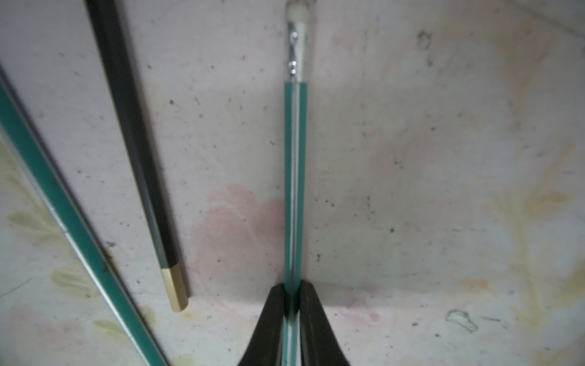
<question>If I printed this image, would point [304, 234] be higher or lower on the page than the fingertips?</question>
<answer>Higher</answer>
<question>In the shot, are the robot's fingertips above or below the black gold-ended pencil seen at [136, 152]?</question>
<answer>Below</answer>
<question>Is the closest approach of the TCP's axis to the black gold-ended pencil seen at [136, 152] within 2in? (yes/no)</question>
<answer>No</answer>
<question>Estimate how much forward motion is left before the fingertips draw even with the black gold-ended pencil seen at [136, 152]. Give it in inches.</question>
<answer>0.2in</answer>
